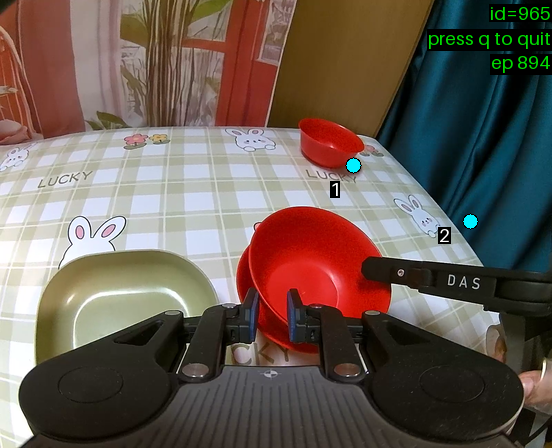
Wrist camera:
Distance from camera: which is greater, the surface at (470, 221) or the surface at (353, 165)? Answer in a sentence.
The surface at (470, 221) is the farther one.
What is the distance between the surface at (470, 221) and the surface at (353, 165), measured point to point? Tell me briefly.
roughly 13 in
